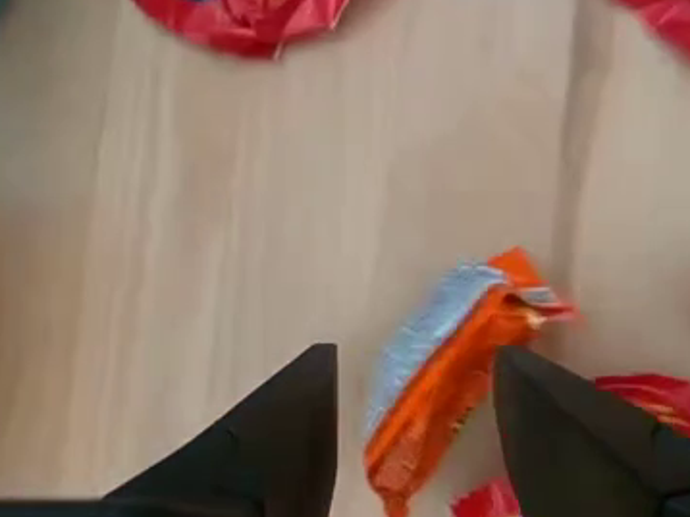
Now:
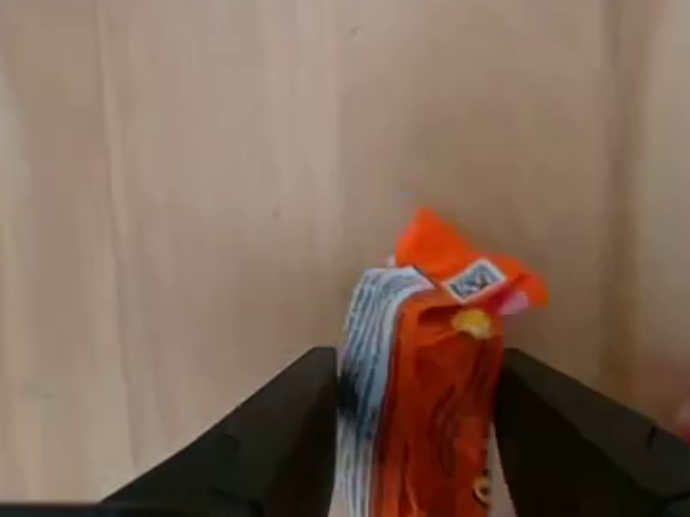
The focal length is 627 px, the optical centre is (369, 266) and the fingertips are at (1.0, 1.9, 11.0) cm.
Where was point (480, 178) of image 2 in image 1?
[472, 229]
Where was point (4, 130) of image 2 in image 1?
[169, 162]
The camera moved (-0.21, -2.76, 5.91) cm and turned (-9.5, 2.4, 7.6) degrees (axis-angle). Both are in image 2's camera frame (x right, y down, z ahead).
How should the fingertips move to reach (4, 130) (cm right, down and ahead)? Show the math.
In image 1: (169, 162)
Lens distortion: small
With the camera's turn undone = (169, 162) rotated by (9.5, -2.4, -7.6) degrees = (111, 80)
Shift in x = 111 − 4 = 107 px
Pixels from centre = 111 − 369 = -258 px
Depth = (focal length × move right − pixels from centre × move ahead) ÷ shift = (627 × (-0.21) − (-258) × 5.91) ÷ 107 = (-131.67 − (-1524.78)) ÷ 107 = 1393.11 ÷ 107 = 13.0 cm
Right of the camera ≈ -7.7 cm
Down from the camera ≈ -2.9 cm
Offset = (right, down, depth) − fingertips = (-7.7, -2.9, 13.0) − (1.0, 1.9, 11.0) = (-8.7, -4.8, 2.0) cm
Between the fingers? no
